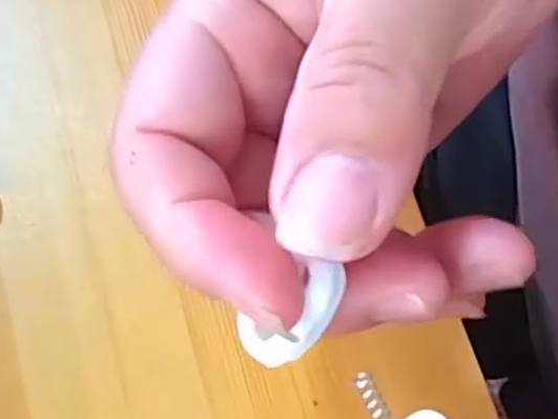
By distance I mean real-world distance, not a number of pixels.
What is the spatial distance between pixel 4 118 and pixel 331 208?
0.139 meters

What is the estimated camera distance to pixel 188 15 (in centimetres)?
12.3

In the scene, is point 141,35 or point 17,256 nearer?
point 17,256

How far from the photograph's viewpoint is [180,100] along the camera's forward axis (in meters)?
0.117

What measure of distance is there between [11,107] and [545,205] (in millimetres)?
182

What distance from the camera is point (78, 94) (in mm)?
215

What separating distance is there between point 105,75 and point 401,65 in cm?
13.4

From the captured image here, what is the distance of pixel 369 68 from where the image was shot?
0.351ft

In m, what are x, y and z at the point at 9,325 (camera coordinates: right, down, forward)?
(-0.073, 0.032, 0.189)

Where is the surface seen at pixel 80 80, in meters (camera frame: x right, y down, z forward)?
(-0.062, -0.040, 0.216)

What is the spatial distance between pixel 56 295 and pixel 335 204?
114 mm

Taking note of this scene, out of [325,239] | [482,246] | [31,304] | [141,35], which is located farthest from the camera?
[141,35]

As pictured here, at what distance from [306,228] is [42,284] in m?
0.113

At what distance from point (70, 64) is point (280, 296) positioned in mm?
142

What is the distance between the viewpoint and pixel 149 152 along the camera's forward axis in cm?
11.4

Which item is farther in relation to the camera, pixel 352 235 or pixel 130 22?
pixel 130 22

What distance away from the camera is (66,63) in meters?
0.217

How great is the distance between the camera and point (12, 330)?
18.9 centimetres

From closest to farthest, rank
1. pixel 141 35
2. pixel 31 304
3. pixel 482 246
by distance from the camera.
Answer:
pixel 482 246, pixel 31 304, pixel 141 35

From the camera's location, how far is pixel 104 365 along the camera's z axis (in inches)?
7.41

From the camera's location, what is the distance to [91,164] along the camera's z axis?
0.209m

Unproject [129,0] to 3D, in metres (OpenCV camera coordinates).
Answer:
(-0.048, -0.067, 0.225)

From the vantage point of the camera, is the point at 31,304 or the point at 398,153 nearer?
the point at 398,153
